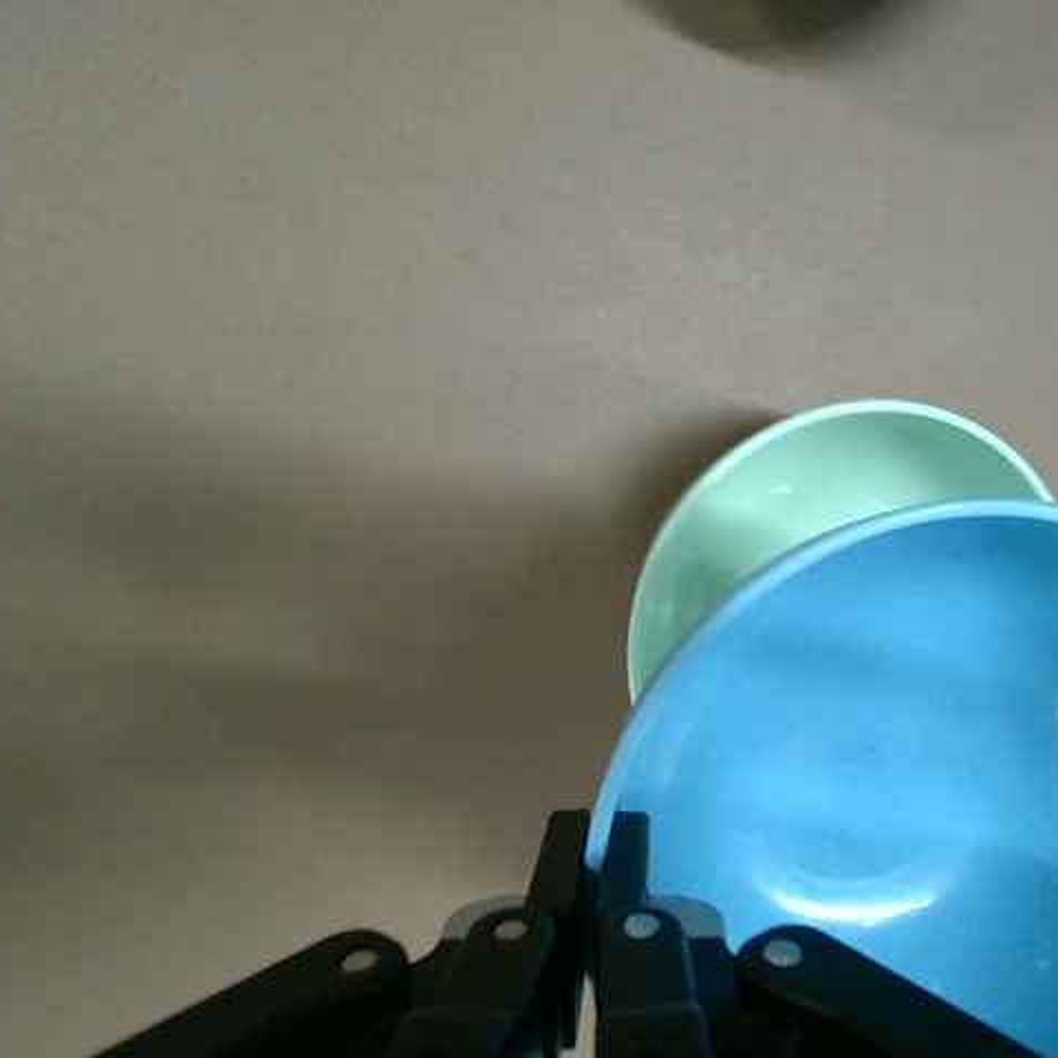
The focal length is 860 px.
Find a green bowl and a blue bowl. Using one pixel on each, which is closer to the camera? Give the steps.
Green bowl: at (838, 463), depth ≈ 25.6 cm
Blue bowl: at (981, 739), depth ≈ 16.4 cm
Compare the depths: 16.4 < 25.6
Closer to the camera: blue bowl
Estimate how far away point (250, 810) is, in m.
0.26
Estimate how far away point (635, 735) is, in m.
0.13
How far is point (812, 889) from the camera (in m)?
0.17
